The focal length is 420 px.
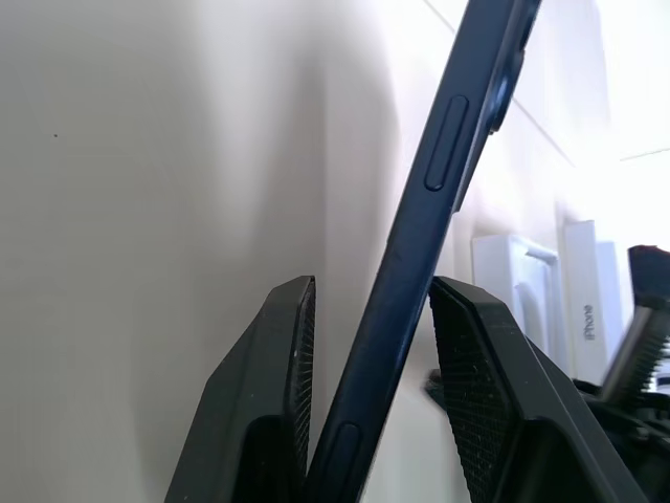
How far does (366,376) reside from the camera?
75 millimetres

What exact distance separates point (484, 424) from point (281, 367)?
0.034m

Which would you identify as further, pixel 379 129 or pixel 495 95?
pixel 379 129

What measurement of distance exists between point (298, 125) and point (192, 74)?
0.120ft

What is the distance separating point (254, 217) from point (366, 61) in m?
0.089

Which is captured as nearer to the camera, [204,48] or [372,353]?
[372,353]

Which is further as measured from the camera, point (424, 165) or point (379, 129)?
point (379, 129)

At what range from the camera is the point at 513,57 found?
0.090m

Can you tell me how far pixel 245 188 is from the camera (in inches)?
4.38

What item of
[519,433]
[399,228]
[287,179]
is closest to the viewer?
[519,433]

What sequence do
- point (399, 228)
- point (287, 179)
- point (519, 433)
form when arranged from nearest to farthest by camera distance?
point (519, 433), point (399, 228), point (287, 179)

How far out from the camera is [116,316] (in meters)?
0.084

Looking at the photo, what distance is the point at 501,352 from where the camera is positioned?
0.218ft

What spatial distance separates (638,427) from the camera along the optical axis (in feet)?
0.475

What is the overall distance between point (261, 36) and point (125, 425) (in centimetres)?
11.0

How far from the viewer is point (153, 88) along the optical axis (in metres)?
0.097

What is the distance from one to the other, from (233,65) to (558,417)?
0.366 feet

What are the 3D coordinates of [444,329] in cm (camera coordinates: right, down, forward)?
(2.4, 1.7, 9.0)

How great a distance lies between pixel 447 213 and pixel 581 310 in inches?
11.87

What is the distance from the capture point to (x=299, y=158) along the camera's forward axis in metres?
0.129

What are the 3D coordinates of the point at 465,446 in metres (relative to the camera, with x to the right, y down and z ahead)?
(0.025, 0.037, 0.077)

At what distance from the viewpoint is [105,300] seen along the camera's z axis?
8.3 cm

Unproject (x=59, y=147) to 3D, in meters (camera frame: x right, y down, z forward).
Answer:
(-0.055, -0.021, 0.082)
